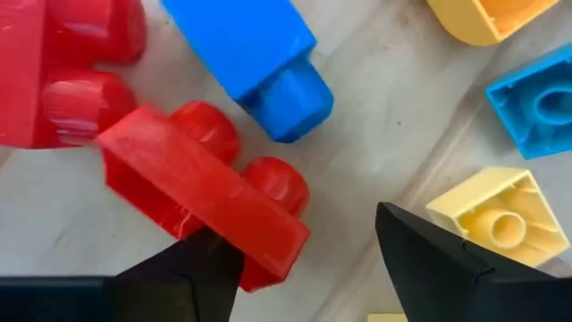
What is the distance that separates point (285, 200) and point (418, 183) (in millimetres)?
60

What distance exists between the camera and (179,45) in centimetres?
11.2

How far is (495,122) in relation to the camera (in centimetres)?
11.7

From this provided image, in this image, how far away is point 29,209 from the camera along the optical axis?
116mm

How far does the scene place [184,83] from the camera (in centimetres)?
11.3

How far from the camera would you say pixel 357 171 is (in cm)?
11.7

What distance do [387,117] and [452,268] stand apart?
0.066m

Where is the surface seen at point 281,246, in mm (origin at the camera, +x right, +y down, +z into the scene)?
(-2, 23, 79)

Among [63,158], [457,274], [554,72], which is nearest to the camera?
[457,274]

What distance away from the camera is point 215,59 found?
0.269 feet

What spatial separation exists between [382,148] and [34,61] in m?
0.119

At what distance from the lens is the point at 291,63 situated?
0.085m

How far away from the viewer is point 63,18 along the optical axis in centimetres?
8.5

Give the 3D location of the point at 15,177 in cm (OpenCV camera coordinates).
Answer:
(-10.9, 0.5, 11.5)

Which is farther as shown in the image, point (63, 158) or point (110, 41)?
point (63, 158)

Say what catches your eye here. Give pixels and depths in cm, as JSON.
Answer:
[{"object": "small red plastic brick", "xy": [201, 192], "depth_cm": 7.5}]

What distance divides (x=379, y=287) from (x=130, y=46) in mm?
133

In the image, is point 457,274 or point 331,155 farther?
point 331,155
